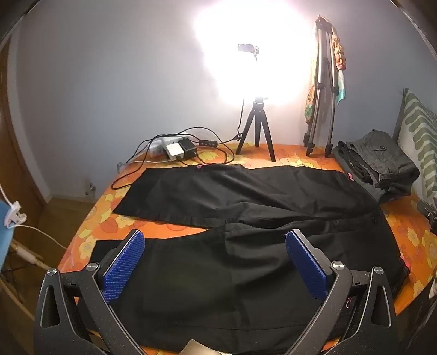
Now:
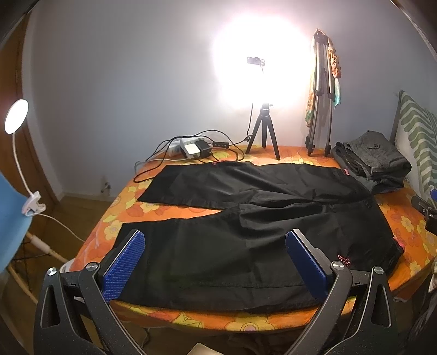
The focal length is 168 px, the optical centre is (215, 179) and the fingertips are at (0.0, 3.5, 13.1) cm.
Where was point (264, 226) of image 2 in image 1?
[254, 254]
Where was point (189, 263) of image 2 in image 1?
[164, 298]
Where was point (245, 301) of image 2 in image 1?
[228, 346]
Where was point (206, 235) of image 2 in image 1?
[183, 263]
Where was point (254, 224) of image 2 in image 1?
[242, 251]
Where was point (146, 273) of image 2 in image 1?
[118, 306]
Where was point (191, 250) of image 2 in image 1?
[166, 282]
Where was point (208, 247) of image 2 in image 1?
[186, 279]
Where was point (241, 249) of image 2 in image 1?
[225, 285]
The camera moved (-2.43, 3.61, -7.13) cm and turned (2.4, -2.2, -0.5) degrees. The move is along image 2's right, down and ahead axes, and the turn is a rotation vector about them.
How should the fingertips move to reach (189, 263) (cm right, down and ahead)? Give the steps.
Match in image 1: (164, 298)
Lens distortion: too large to triangulate
Depth by eye ~ 25.9 cm
Right of the camera ~ -4.4 cm
Down from the camera ~ 14.2 cm
From the fingertips = (right, down, depth) - fingertips = (-4.4, 14.2, 25.9) - (0.0, 3.5, 13.1) = (-4.4, 10.7, 12.8) cm
Would the fingertips close on that exact spot? no
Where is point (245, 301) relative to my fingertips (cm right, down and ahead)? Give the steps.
Match in image 1: (228, 346)
Lens distortion: too large to triangulate
Depth by eye ~ 19.1 cm
Right of the camera ~ 4.3 cm
Down from the camera ~ 17.5 cm
From the fingertips = (right, down, depth) - fingertips = (4.3, 17.5, 19.1) - (0.0, 3.5, 13.1) = (4.3, 14.0, 6.0) cm
Would the fingertips close on that exact spot? no
